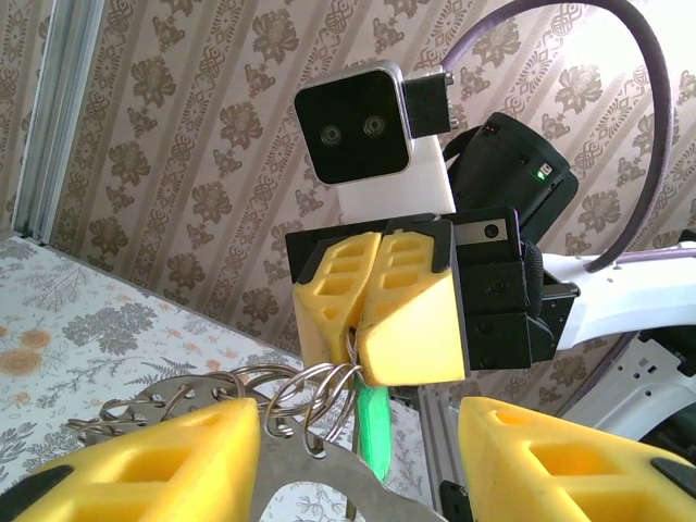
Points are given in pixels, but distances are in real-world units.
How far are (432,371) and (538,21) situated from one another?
63.0cm

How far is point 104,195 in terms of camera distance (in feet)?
2.270

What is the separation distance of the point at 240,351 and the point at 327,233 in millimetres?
515

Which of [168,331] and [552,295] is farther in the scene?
[168,331]

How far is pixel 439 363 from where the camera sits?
12.0 centimetres

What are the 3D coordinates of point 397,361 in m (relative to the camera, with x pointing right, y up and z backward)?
(0.012, -0.026, -0.112)

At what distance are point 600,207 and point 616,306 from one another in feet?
1.382

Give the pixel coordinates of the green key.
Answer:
[375,430]

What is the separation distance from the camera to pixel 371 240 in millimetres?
158

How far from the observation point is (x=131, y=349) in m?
0.554

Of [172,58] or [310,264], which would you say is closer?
[310,264]

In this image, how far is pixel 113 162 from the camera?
2.204 feet

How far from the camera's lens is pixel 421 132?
0.559ft

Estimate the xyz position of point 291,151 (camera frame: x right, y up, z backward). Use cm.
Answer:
(-9.2, 17.0, -65.5)

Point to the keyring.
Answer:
(338, 479)

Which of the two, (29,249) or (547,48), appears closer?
(547,48)

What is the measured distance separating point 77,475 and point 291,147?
62.7 centimetres

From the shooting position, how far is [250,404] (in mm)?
89

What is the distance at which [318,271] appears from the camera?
14.7 centimetres
